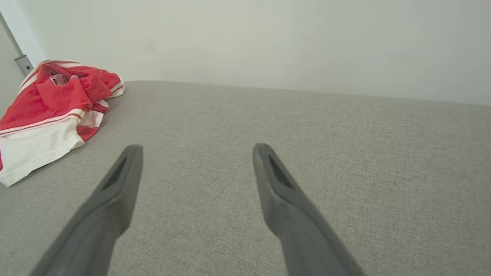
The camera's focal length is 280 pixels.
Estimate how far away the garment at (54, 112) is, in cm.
44.8
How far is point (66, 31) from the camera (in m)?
0.894
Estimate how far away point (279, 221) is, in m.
0.081
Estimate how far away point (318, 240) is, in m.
0.068
